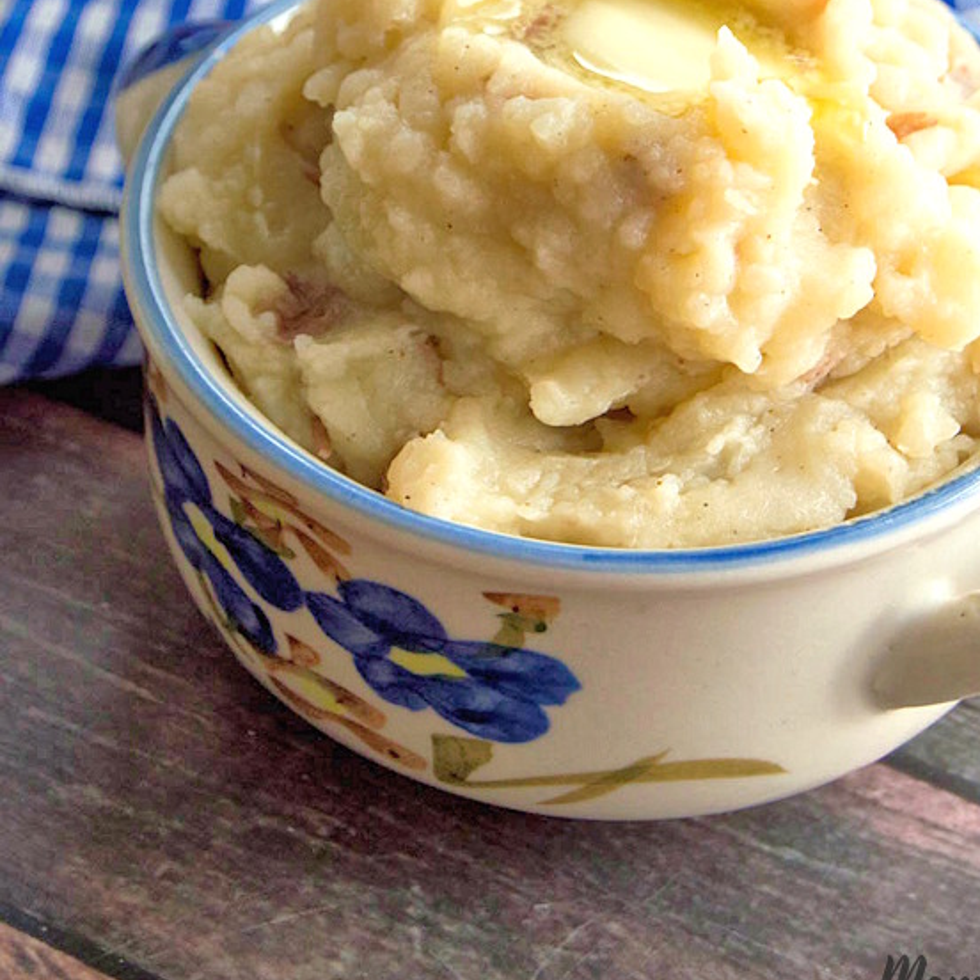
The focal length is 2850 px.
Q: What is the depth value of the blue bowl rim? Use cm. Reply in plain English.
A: The z-distance from the camera to the blue bowl rim is 33.8 cm.
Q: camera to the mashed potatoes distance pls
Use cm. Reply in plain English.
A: Seen from the camera, the mashed potatoes lies at a depth of 35.6 cm.
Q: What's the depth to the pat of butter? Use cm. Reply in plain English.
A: The camera sees the pat of butter at a depth of 38.1 cm.
